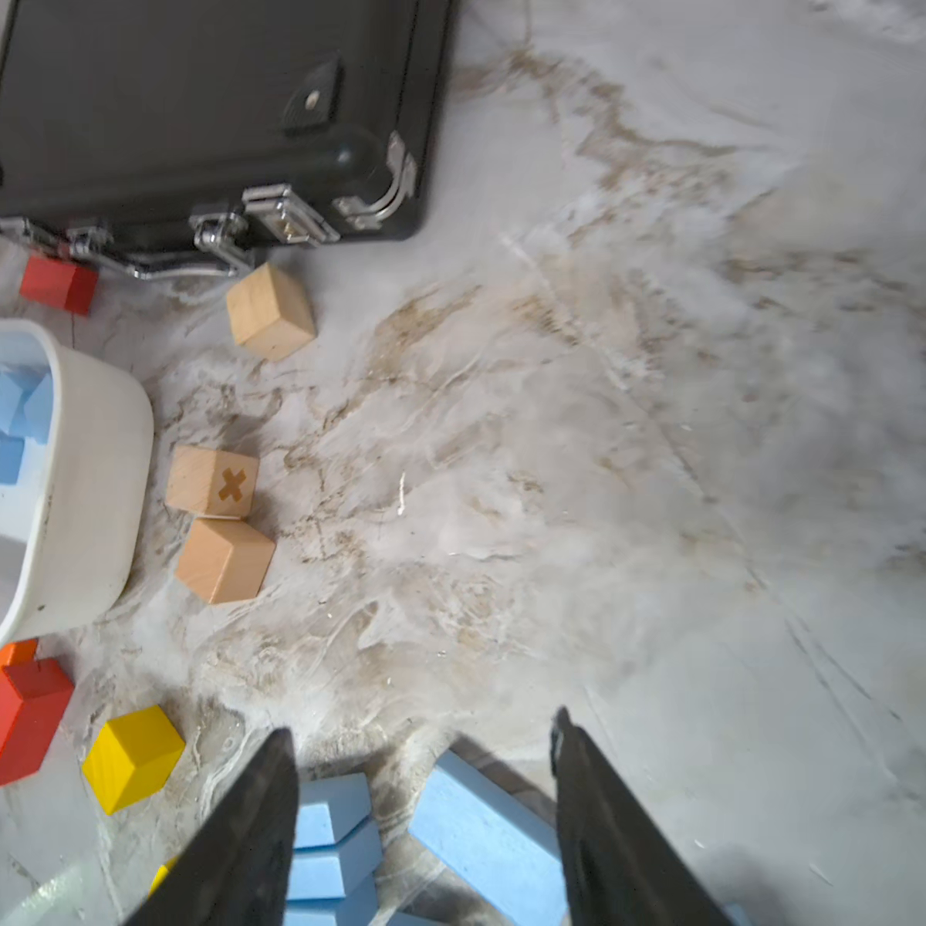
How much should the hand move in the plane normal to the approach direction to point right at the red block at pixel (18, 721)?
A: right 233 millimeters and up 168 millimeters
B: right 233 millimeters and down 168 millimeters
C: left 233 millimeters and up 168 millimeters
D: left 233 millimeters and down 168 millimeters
D
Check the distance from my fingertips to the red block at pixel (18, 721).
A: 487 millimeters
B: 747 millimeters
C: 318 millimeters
C
